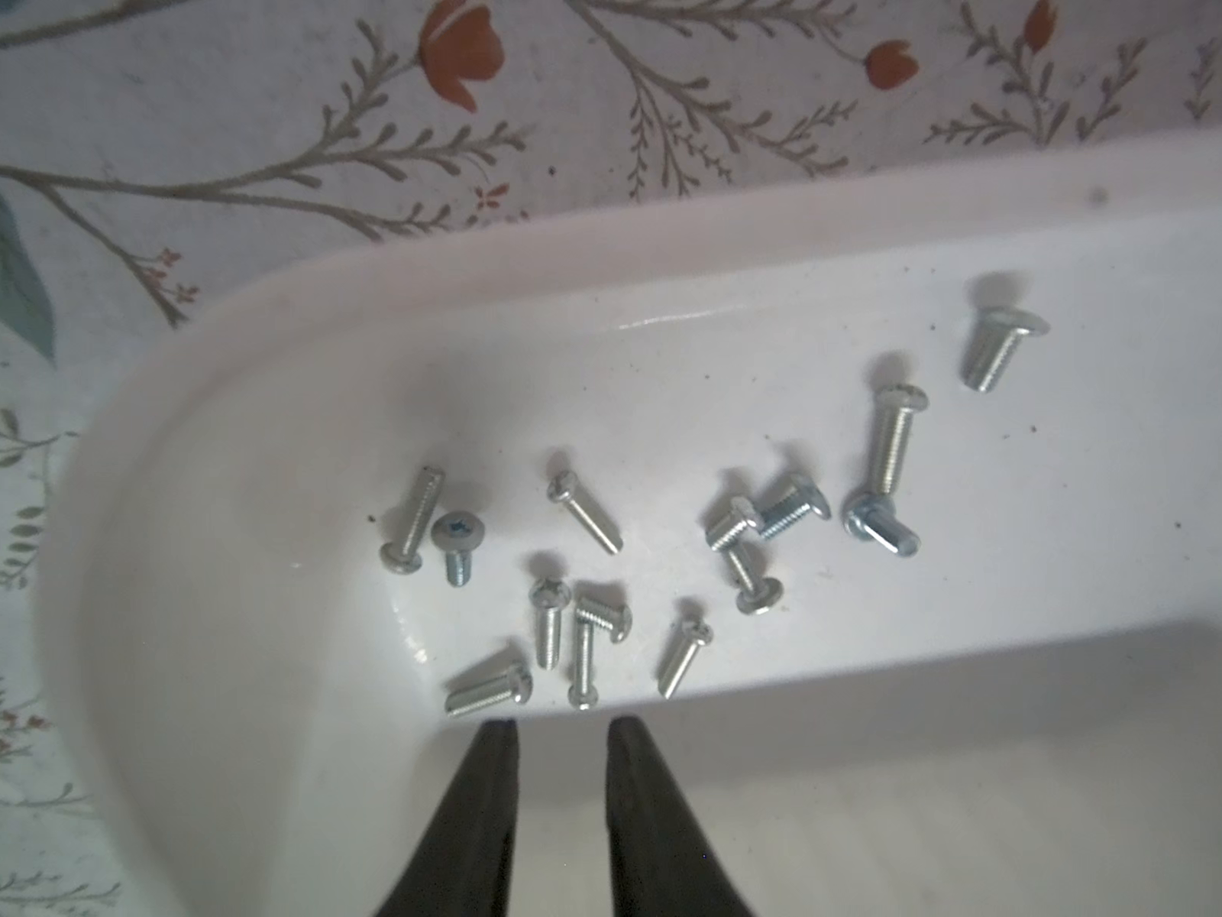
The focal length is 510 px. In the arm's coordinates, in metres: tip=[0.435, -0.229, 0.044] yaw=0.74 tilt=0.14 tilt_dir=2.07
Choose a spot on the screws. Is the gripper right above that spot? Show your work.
Screws: pixel (585, 513)
Spot straight below the gripper: (570, 626)
Gap right in the image ≈ 0.004 m
Gap up in the image ≈ 0.029 m
Image right, in the arm's axes = (cos(yaw), sin(yaw)) = (cos(0.74), sin(0.74)) = (0.738, 0.674)
Image up, in the arm's axes = (-sin(yaw), cos(yaw)) = (-0.674, 0.738)
Move = gap right × image right + gap up × image up = 0.004 × (0.738, 0.674) + 0.029 × (-0.674, 0.738) = (-0.017, 0.024) m
Goal = tip + move = (0.435, -0.229) + (-0.017, 0.024) = (0.418, -0.205) m
Distance to move = √((-0.017)² + 0.024²) = 0.029 m
Lined up (within 0.02 m)? 0.029 ≥ 0.02, so no
